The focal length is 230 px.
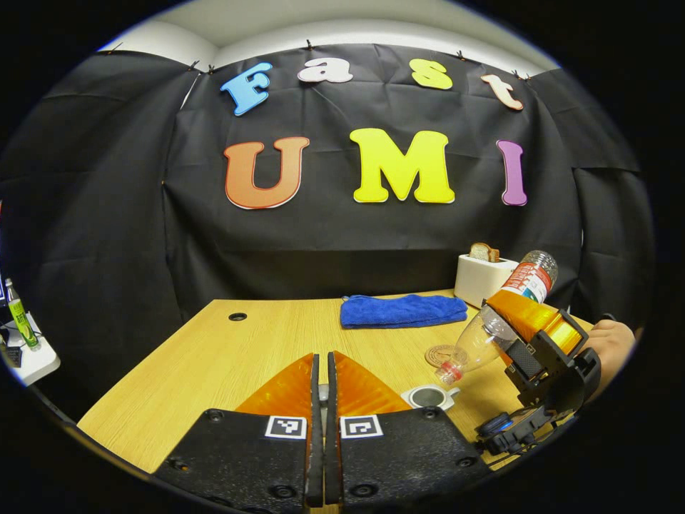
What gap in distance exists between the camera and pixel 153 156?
51.4 cm

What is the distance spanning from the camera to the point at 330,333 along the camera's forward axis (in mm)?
475

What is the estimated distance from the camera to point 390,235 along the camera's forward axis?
0.663 m

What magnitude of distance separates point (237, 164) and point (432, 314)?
76.7 cm

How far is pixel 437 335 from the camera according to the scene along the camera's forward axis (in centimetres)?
44.7

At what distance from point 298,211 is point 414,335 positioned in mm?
495

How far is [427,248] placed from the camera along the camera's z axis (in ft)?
2.203

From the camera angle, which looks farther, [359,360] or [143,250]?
[143,250]

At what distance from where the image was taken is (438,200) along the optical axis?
655mm

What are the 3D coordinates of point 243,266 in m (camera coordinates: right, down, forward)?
(-0.310, 0.034, 0.670)

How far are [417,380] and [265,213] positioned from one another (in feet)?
2.038

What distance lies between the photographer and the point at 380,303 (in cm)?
58.1

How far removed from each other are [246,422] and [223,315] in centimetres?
56.3

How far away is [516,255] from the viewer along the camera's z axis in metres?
0.698

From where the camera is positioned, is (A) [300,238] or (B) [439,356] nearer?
(B) [439,356]

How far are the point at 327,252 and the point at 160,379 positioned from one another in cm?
55.8

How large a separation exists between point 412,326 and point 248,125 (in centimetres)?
88.5

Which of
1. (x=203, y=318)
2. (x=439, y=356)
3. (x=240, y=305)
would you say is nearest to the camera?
(x=439, y=356)

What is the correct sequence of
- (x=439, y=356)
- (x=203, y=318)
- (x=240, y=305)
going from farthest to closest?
(x=240, y=305) > (x=203, y=318) > (x=439, y=356)

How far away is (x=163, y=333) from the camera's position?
56.5 centimetres

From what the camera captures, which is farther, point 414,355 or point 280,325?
point 280,325

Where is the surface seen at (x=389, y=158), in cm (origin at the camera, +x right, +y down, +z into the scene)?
(15.2, -34.6, 63.7)

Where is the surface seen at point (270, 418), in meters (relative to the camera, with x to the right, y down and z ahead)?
(-0.026, 0.070, 0.063)
